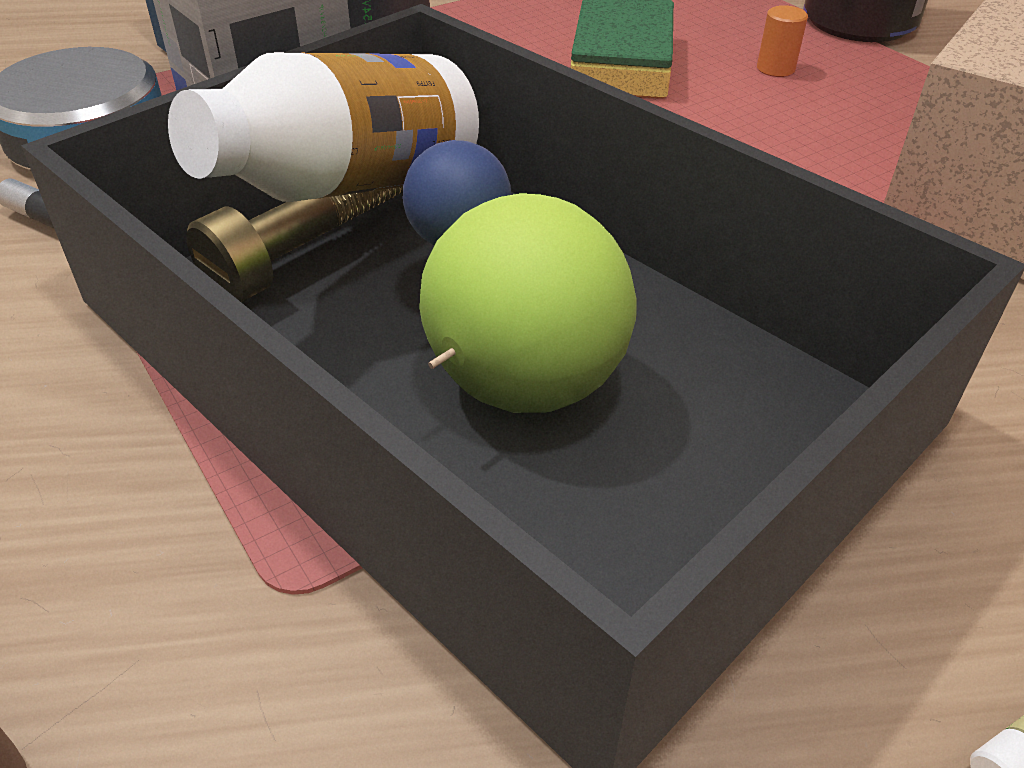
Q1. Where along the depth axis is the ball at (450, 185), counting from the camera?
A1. 0.339 m

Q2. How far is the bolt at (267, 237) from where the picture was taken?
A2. 0.385 m

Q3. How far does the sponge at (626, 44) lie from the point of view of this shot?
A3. 0.535 m

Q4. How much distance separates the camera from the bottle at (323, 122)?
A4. 0.329 m

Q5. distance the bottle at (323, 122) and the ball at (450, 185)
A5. 0.051 m

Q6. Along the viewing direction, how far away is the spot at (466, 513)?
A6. 0.221 m

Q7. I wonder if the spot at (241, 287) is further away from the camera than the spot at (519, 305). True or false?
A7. true

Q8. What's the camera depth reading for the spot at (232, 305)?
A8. 0.277 m

